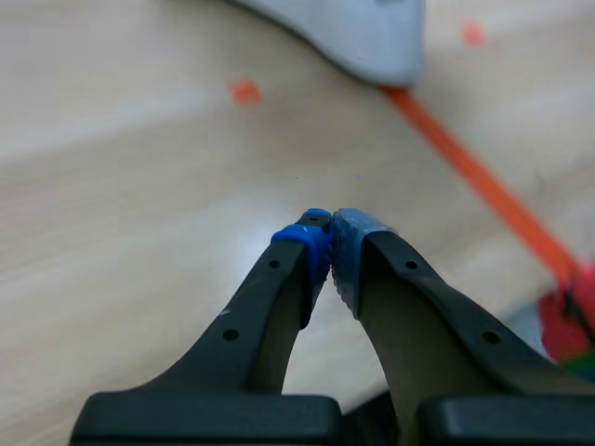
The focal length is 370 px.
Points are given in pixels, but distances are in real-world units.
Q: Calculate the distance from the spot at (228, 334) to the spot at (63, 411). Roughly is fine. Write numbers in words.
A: twelve centimetres
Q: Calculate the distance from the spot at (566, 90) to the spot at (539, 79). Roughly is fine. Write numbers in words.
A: two centimetres
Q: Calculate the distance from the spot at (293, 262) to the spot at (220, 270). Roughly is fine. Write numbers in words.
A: ten centimetres
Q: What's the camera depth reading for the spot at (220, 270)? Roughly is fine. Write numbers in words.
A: eighteen centimetres
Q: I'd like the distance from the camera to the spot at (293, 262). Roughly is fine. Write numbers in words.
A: nine centimetres
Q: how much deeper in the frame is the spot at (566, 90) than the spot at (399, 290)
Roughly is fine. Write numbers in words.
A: eighteen centimetres
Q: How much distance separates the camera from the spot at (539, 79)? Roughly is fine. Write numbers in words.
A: twenty-eight centimetres
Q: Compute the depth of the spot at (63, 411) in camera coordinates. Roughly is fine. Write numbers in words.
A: fourteen centimetres
